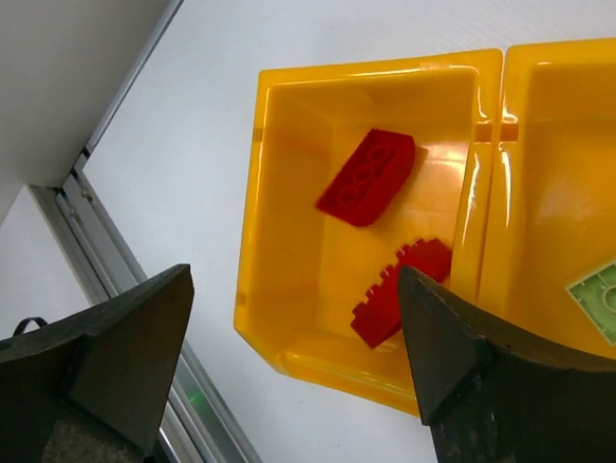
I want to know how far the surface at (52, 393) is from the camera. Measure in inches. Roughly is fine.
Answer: 3
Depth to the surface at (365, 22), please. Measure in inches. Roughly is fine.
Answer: 11
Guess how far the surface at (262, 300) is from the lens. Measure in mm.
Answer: 230
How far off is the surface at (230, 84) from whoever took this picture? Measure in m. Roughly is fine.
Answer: 0.33
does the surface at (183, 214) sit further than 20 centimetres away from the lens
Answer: yes
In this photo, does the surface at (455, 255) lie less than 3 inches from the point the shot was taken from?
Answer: no
